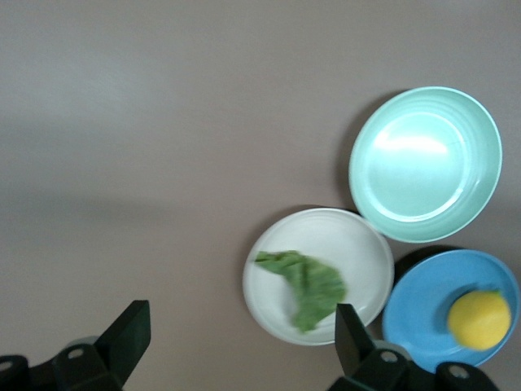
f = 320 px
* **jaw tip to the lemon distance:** 40 cm
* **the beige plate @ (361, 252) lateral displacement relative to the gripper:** right by 15 cm
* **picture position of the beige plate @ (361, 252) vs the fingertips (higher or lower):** higher
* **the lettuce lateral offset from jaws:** right by 7 cm
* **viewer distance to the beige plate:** 43 cm
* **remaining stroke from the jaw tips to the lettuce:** 26 cm
